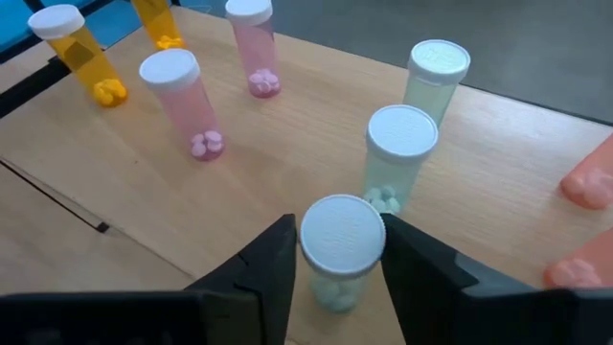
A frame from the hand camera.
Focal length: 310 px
> Does moving the pink bottle seen at (169, 71) a short way to the right in the image take it farther from the white cap seen at (341, 228)?
No.
> If the white cap seen at (341, 228) and the pink bottle seen at (169, 71) were packed into a tray keeping their left-to-right order from the photo, which end would the pink bottle seen at (169, 71) go in, left or right?
Left.
